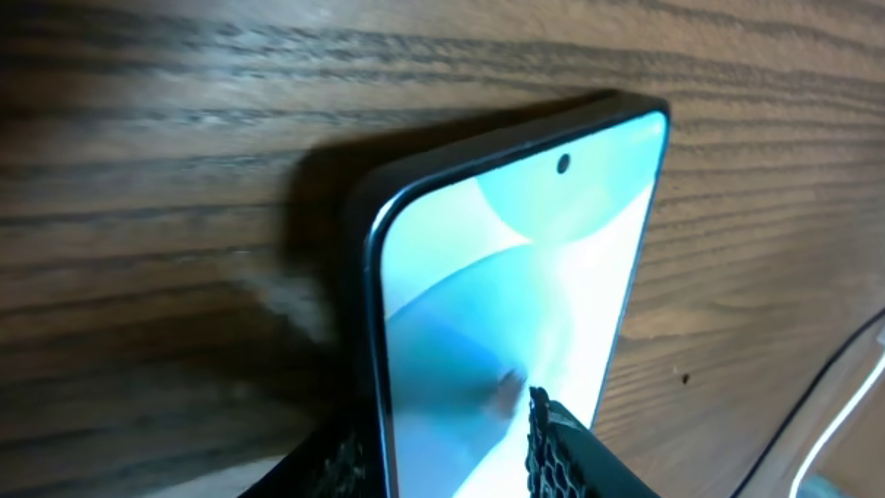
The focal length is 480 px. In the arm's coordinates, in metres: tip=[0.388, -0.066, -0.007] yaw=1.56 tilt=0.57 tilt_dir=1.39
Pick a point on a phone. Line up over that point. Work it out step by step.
Phone: at (498, 222)
Going straight down, the gripper lands at: (447, 419)
Gap right in the picture ≈ 0.008 m
Gap up in the picture ≈ 0.044 m
Picture right, in the arm's axes = (cos(yaw), sin(yaw)) = (cos(1.56), sin(1.56)) = (0.011, 1.000)
Picture up, in the arm's axes = (-sin(yaw), cos(yaw)) = (-1.000, 0.011)
Move = gap right · picture right + gap up · picture up = 0.008 · (0.011, 1.000) + 0.044 · (-1.000, 0.011) = (-0.044, 0.008) m
Goal = tip + move = (0.388, -0.066) + (-0.044, 0.008) = (0.344, -0.058) m
Distance to move = √((-0.044)² + 0.008²) = 0.045 m
Lined up to begin with (within 0.02 m)? 0.045 ≥ 0.02, so no
